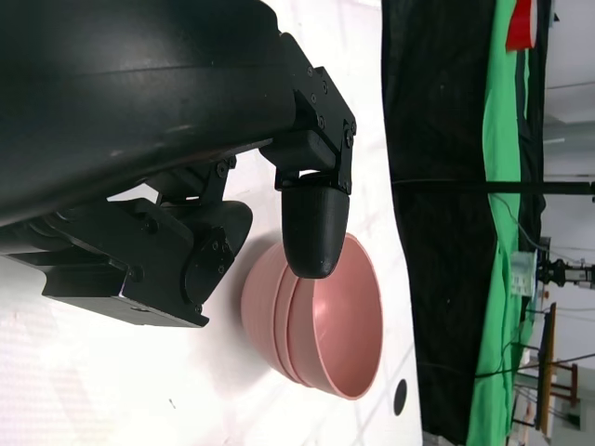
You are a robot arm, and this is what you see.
[INFO] camera depth of the point at (240,393): 0.305 m.
[INFO] range to the point at (206,400): 0.275 m.
[INFO] viewer distance to the point at (567,240): 1.775 m.
[INFO] the point at (391,236) farther than the point at (143,360) by: 0.348 m.
[INFO] the point at (486,43) vs the point at (283,391) farther: The point at (486,43).
[INFO] distance the point at (283,391) to the point at (391,236): 0.310 m.
